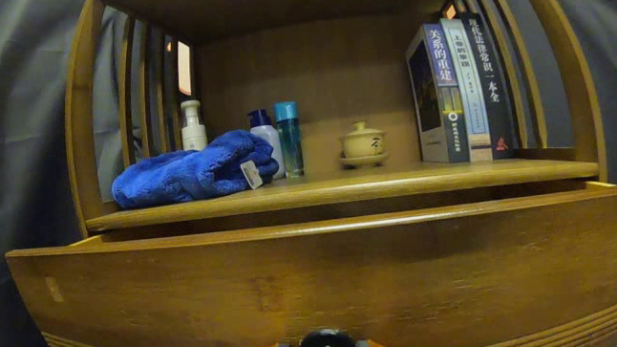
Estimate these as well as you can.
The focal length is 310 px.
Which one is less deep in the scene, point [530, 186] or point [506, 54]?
Point [530, 186]
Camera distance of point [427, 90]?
47.2 centimetres
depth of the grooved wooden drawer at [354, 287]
13.5 centimetres
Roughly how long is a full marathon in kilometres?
About 42 kilometres
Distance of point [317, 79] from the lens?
62.8 centimetres
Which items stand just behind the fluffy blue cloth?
Bottles
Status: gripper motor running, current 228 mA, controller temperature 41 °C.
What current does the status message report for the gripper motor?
The gripper motor's current is reported as 228 mA.
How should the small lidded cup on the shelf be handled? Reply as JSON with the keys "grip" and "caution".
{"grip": "gentle, from the saucer or the sides", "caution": "keep it level so the lid does not slide off"}
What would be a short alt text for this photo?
Wooden cabinet shelf above an open drawer
